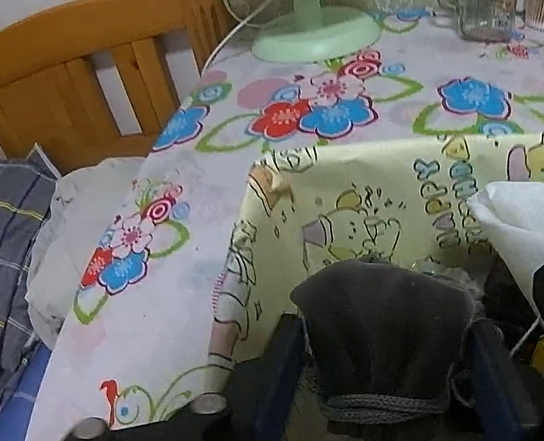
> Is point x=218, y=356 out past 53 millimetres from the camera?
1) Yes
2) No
1)
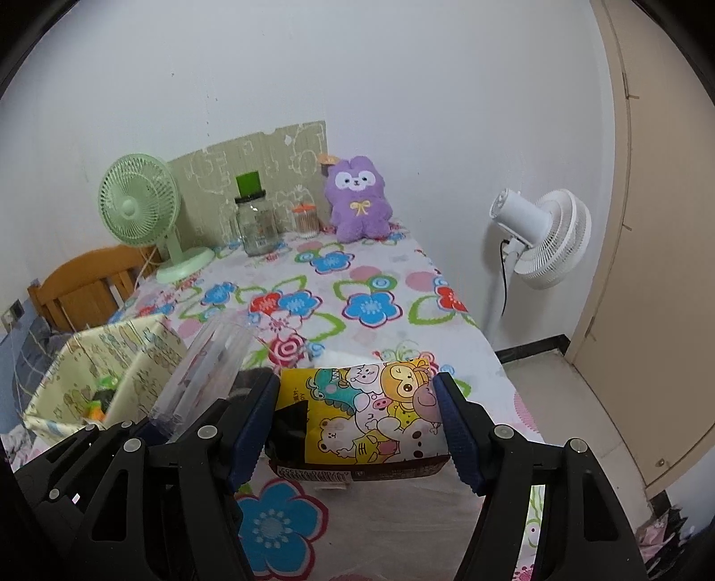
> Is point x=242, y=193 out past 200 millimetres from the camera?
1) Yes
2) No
1)
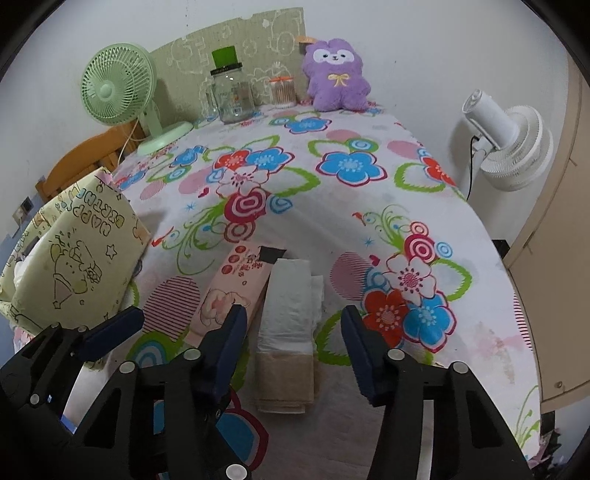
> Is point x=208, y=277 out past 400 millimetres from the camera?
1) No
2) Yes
1)
